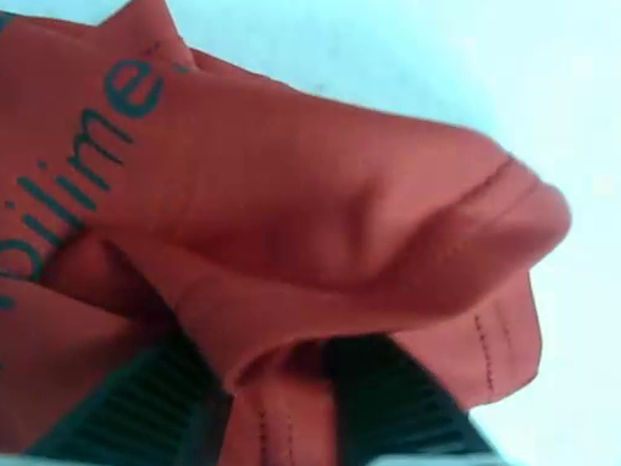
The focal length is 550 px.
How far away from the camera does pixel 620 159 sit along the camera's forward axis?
0.474 ft

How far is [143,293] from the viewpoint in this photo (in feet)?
0.40

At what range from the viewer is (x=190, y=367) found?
0.10 metres

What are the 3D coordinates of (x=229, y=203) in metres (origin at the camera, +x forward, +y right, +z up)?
(0.123, -0.018, 0.007)

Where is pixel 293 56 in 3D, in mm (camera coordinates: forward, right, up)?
(138, -4, 44)

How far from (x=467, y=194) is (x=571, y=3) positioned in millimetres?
55

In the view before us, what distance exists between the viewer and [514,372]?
14.1cm

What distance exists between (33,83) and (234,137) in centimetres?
4.4

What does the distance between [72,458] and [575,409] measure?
0.14 m

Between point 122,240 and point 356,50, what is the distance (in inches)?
2.87

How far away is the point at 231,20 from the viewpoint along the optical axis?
13.5cm

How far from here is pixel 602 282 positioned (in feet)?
0.50

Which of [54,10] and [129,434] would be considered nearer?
[129,434]

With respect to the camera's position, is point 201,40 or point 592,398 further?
point 592,398

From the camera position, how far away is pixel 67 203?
11.9 cm

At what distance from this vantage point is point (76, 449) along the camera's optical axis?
0.08m

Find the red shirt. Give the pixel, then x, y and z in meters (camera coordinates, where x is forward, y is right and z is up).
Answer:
[256, 173], at (0.121, -0.012, 0.013)

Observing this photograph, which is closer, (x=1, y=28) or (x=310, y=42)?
(x=1, y=28)
